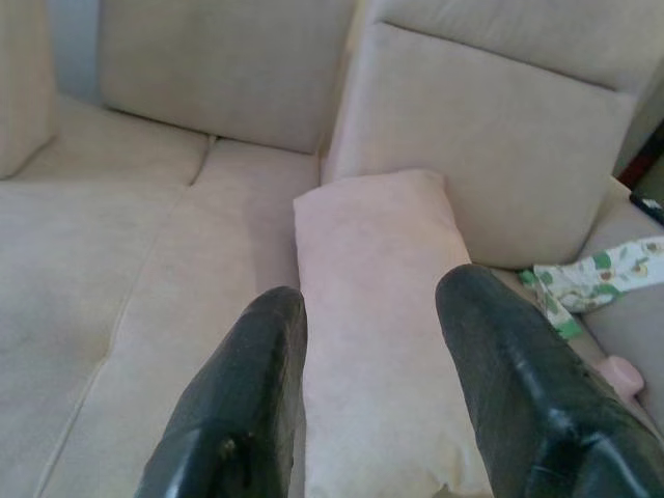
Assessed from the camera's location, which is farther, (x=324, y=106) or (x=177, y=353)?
(x=324, y=106)

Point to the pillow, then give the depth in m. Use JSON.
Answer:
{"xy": [374, 310], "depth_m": 0.530}

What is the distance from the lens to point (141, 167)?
33.06 inches

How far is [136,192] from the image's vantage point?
77.8 centimetres

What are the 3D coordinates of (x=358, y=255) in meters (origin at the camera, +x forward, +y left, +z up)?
(0.604, -0.039, -0.003)

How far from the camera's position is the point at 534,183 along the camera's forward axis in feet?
2.841

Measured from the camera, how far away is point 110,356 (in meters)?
0.509

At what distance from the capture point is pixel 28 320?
1.673 feet

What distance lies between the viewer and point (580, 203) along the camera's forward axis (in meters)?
0.890

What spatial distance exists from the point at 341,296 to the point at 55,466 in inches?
14.05

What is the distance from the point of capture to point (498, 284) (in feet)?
0.292

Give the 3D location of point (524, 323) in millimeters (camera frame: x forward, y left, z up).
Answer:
(71, -33, -12)

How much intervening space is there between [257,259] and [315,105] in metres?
0.484

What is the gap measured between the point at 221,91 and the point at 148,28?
0.192 m

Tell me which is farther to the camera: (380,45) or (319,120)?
(319,120)

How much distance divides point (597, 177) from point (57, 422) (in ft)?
3.375

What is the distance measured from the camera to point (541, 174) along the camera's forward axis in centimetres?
86.4

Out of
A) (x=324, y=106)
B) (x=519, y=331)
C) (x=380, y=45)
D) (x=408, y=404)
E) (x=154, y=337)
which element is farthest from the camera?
(x=324, y=106)
